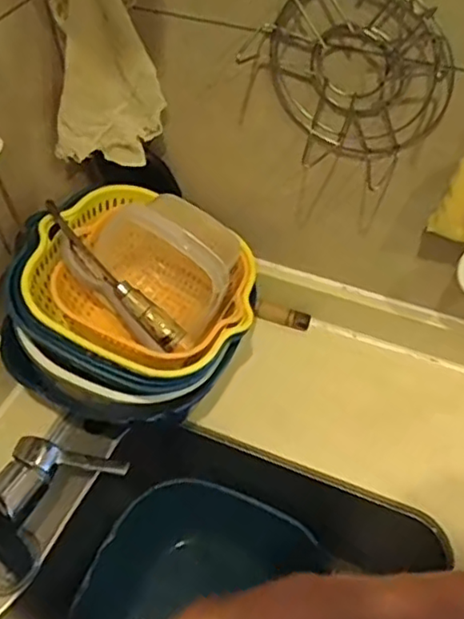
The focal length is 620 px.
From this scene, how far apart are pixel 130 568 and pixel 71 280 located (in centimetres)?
36.6

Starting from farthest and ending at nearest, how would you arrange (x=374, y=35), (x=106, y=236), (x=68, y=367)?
(x=106, y=236) > (x=68, y=367) > (x=374, y=35)

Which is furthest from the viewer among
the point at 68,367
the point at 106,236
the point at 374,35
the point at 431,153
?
the point at 106,236

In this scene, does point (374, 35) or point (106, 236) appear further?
point (106, 236)

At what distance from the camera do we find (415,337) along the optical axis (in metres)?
0.68

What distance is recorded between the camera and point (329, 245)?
2.275 ft

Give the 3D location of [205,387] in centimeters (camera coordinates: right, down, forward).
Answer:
(-2.6, 7.6, 60.6)

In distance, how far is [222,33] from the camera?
52.0 cm

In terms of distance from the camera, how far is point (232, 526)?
2.406 ft

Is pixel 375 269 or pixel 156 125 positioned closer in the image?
pixel 156 125

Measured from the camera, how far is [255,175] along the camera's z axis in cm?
65.1

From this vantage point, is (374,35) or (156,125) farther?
(156,125)

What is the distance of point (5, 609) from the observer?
59.2cm

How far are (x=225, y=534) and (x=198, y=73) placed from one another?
0.51 m

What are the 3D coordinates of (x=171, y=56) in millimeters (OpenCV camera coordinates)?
(-56, -237, 571)

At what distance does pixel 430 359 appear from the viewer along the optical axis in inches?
27.37

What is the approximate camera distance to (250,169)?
0.65 meters

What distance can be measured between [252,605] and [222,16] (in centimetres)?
45.9

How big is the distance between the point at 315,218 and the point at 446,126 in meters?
0.21

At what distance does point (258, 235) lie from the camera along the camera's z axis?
2.389ft

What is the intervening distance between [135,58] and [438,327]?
409mm

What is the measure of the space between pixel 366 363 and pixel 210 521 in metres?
0.26

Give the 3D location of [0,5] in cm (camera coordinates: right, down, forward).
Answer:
(-19.7, -26.0, 52.6)
